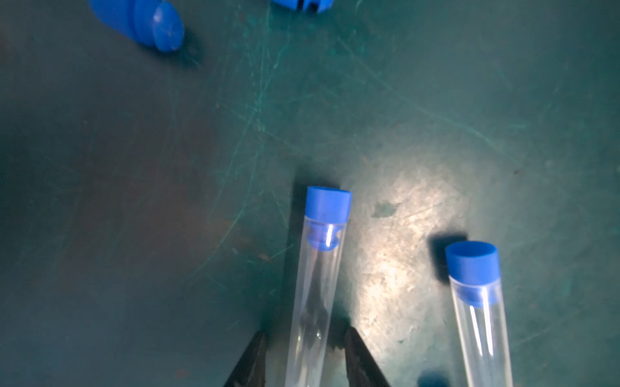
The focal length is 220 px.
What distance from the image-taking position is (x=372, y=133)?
0.258ft

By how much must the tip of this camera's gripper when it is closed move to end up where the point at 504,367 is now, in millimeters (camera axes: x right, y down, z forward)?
(89, 19, 2)

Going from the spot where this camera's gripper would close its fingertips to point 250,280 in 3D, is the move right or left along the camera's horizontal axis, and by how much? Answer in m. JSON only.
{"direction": "left", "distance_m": 0.024}

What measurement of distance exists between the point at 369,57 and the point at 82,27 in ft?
0.317

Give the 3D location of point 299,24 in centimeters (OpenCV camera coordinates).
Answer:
(-0.2, -5.5, 7.2)

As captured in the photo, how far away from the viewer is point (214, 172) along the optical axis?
0.081 m

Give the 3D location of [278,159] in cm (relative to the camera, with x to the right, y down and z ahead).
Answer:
(-1.1, -1.4, 8.0)

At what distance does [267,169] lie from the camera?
81mm

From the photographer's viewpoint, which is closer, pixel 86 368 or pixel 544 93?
pixel 544 93

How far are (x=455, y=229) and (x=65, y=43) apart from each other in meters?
0.153

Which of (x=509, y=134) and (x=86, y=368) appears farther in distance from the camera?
(x=86, y=368)

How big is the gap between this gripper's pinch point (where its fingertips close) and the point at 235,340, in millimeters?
33

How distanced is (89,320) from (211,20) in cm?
12.4

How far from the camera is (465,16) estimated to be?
0.071m

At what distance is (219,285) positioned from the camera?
0.091 metres

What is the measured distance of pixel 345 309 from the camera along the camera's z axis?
93 mm

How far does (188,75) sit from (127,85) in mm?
22

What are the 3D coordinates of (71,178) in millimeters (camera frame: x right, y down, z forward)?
(-89, -8, 82)

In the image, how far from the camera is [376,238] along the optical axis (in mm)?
86

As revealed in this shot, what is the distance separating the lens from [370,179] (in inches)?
3.22

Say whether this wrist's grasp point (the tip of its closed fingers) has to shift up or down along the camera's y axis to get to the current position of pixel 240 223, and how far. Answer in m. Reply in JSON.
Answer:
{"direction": "up", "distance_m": 0.042}

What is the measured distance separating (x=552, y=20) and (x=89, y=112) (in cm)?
16.1

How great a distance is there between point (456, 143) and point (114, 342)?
6.37 inches

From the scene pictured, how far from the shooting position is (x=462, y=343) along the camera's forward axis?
9.5 centimetres
